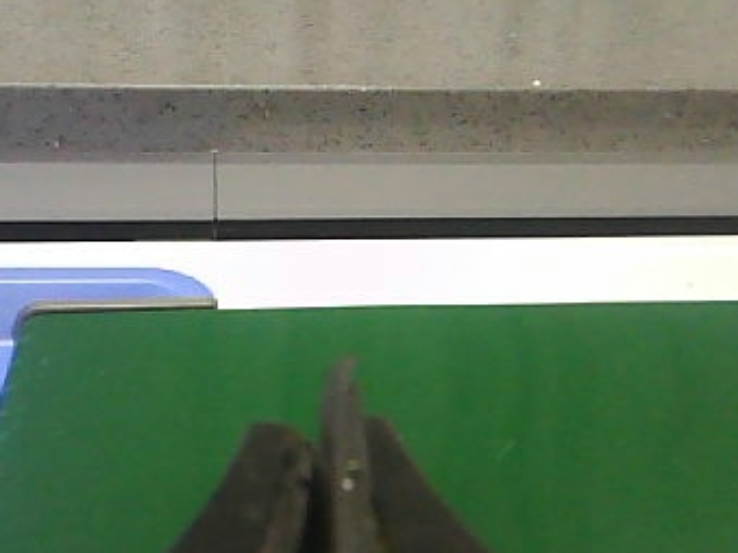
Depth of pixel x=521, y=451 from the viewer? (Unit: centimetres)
about 37 cm

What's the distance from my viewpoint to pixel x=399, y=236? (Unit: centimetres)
about 63 cm

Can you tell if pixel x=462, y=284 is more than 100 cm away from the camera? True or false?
false

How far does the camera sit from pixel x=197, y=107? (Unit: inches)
about 22 in

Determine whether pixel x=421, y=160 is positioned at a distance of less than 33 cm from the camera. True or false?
false

